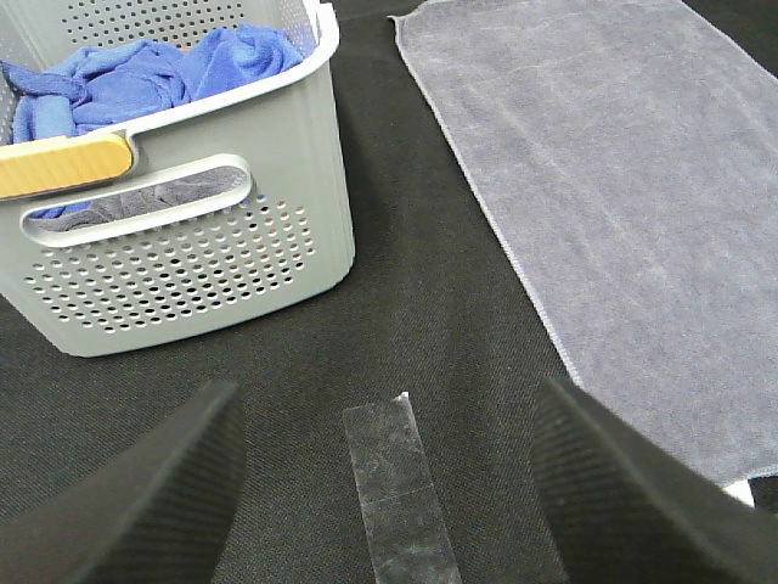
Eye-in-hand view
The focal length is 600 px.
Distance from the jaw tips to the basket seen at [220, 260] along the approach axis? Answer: Around 25.8 centimeters forward.
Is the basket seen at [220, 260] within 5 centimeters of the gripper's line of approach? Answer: No
